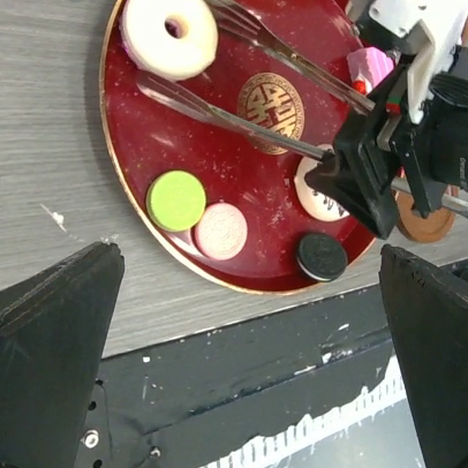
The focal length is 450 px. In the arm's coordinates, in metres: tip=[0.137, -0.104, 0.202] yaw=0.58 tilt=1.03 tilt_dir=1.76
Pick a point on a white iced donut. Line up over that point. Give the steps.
White iced donut: at (168, 23)
Where the gripper would land: (98, 234)
Gap right in the image ≈ 0.040 m
Gap up in the image ≈ 0.148 m
Image right, in the arm's axes = (cos(yaw), sin(yaw)) = (cos(0.58), sin(0.58)) = (0.836, 0.548)
Image up, in the arm's axes = (-sin(yaw), cos(yaw)) = (-0.548, 0.836)
Move = gap right × image right + gap up × image up = 0.040 × (0.836, 0.548) + 0.148 × (-0.548, 0.836) = (-0.048, 0.146) m
New position = tip + move = (0.137, -0.104) + (-0.048, 0.146) = (0.089, 0.042) m
Length of the move = √((-0.048)² + 0.146²) = 0.154 m
Lined up already (within 0.02 m)? 0.154 ≥ 0.02, so no
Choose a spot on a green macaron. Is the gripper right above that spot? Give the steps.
Green macaron: at (176, 196)
Where the gripper would land: (98, 234)
Gap right in the image ≈ 0.052 m
Gap up in the image ≈ 0.027 m
Image right, in the arm's axes = (cos(yaw), sin(yaw)) = (cos(0.58), sin(0.58)) = (0.836, 0.548)
Image up, in the arm's axes = (-sin(yaw), cos(yaw)) = (-0.548, 0.836)
Move = gap right × image right + gap up × image up = 0.052 × (0.836, 0.548) + 0.027 × (-0.548, 0.836) = (0.029, 0.051) m
New position = tip + move = (0.137, -0.104) + (0.029, 0.051) = (0.166, -0.053) m
Length of the move = √(0.029² + 0.051²) = 0.059 m
Lined up (within 0.02 m)? 0.059 ≥ 0.02, so no
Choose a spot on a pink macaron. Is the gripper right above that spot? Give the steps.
Pink macaron: at (219, 233)
Where the gripper would land: (98, 234)
Gap right in the image ≈ 0.088 m
Gap up in the image ≈ 0.000 m
Image right, in the arm's axes = (cos(yaw), sin(yaw)) = (cos(0.58), sin(0.58)) = (0.836, 0.548)
Image up, in the arm's axes = (-sin(yaw), cos(yaw)) = (-0.548, 0.836)
Move = gap right × image right + gap up × image up = 0.088 × (0.836, 0.548) + 0.000 × (-0.548, 0.836) = (0.074, 0.048) m
New position = tip + move = (0.137, -0.104) + (0.074, 0.048) = (0.211, -0.056) m
Length of the move = √(0.074² + 0.048²) = 0.088 m
Lined up (within 0.02 m)? 0.088 ≥ 0.02, so no
